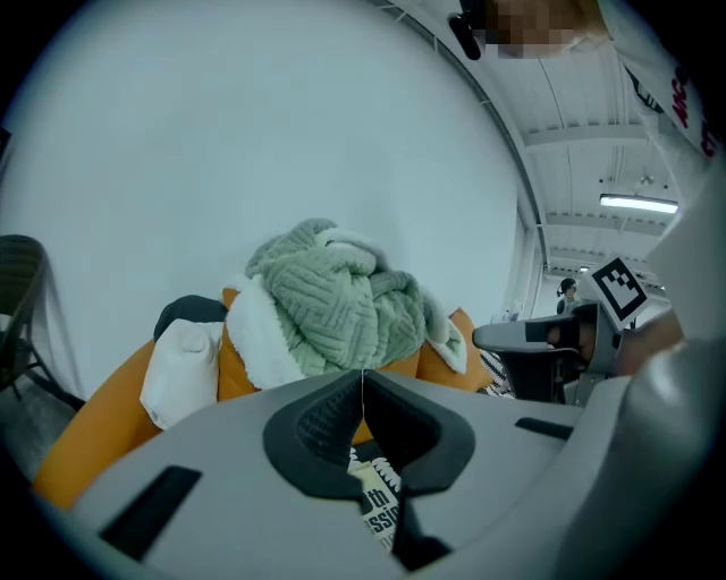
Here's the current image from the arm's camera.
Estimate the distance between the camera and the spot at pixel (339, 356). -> 0.290m
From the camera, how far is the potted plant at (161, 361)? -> There isn't a potted plant in this view.
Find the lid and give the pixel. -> This photo doesn't show any lid.
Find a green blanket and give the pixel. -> (339, 298)
